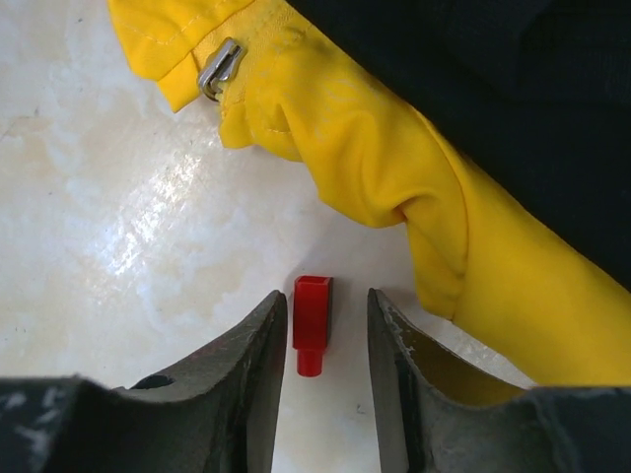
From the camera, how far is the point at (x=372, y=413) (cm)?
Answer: 15.4 centimetres.
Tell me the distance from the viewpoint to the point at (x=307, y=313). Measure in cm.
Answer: 14.3 centimetres.
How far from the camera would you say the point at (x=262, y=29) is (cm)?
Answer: 12.4 centimetres.
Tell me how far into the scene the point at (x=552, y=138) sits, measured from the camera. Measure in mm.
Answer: 102 millimetres.
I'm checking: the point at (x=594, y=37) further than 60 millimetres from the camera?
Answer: Yes.
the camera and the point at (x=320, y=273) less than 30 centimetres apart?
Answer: Yes.
